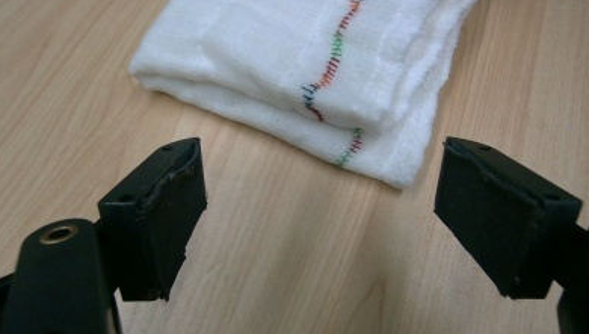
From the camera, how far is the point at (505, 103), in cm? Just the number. 15.3
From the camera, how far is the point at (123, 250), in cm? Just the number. 6.9
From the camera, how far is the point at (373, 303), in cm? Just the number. 12.2
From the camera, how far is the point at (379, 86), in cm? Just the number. 13.5
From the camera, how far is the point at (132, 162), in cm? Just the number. 15.9
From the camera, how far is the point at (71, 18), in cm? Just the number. 20.9
